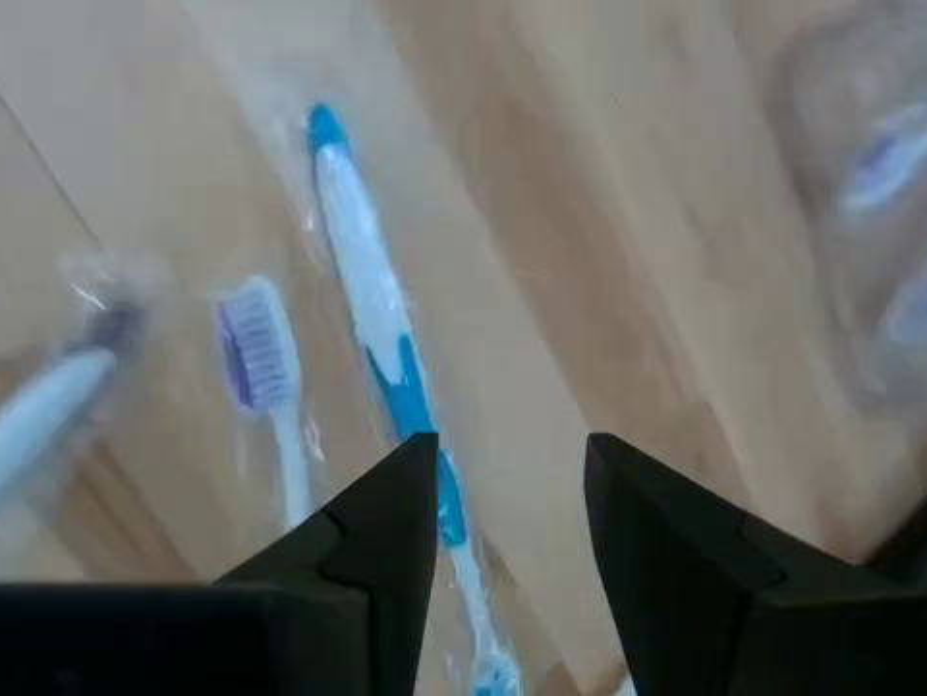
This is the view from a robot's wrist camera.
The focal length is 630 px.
Q1. Is the blue toothbrush located at [377, 331] to your left, gripper-wise? (yes/no)
A1. yes

Q2. Estimate how much forward motion is left before the fingertips draw even with the blue toothbrush located at [377, 331]. Measure in cm.
A2. around 5.5 cm

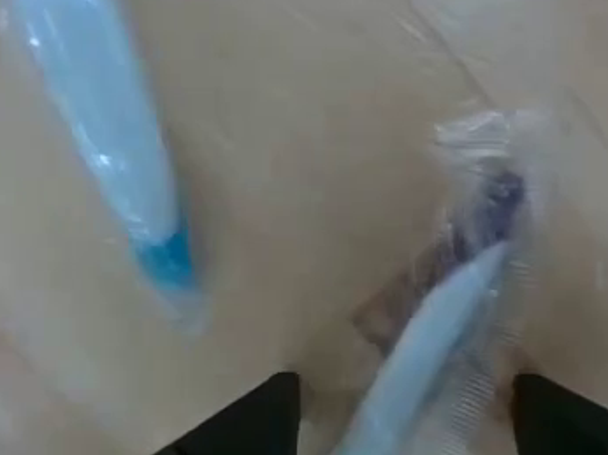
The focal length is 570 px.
Q3. Is the blue-tipped wrapped toothbrush located at [108, 130] to your left, gripper-wise? (yes/no)
A3. yes

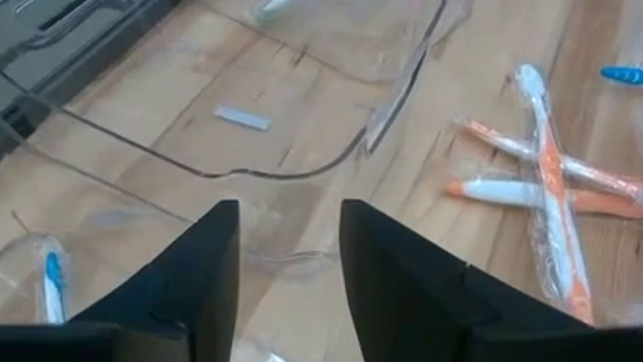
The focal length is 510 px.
Q4. Is the blue toothbrush located at [52, 278] to your left, gripper-wise? (yes/no)
A4. yes

